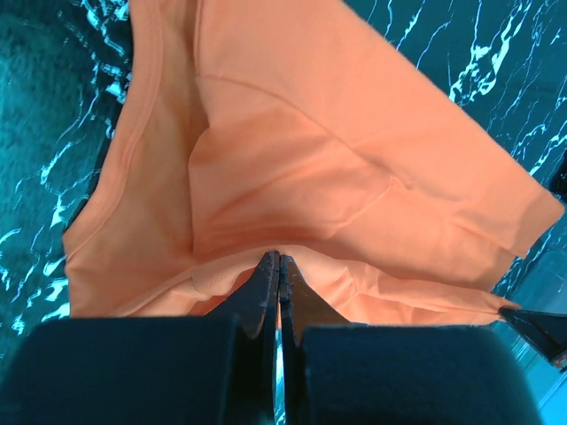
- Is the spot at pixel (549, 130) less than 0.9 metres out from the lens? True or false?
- True
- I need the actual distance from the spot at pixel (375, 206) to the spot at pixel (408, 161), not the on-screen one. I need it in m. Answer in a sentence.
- The Euclidean distance from the spot at pixel (375, 206) to the spot at pixel (408, 161) measures 0.051 metres.
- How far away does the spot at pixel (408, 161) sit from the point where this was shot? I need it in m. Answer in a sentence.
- From where the picture was taken, the spot at pixel (408, 161) is about 0.313 metres away.
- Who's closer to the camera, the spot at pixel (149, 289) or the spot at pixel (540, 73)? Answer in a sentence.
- Of the spot at pixel (149, 289) and the spot at pixel (540, 73), the camera is closer to the spot at pixel (149, 289).
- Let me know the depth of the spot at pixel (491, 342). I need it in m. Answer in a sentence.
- By my estimate, the spot at pixel (491, 342) is 0.032 metres from the camera.
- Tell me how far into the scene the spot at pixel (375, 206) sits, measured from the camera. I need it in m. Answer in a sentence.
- The spot at pixel (375, 206) appears at a camera distance of 0.315 metres.
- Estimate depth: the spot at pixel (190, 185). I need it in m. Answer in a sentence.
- The camera depth at the spot at pixel (190, 185) is 0.224 metres.
